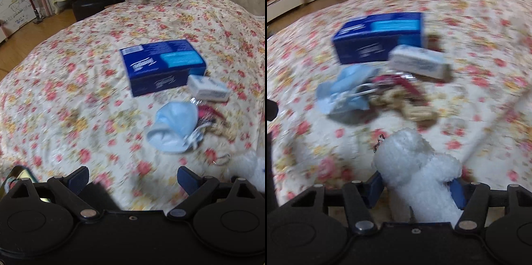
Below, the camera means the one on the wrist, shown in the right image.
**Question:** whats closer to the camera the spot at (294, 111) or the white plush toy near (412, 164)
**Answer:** white plush toy near (412, 164)

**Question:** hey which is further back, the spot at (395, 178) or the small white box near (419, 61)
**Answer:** small white box near (419, 61)

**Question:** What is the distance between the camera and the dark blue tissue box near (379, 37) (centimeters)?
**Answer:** 24.3

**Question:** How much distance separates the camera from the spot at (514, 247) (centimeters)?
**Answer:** 3.7

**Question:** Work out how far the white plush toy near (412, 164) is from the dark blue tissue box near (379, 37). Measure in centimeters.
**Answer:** 21.0

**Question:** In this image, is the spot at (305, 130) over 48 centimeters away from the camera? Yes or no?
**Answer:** No

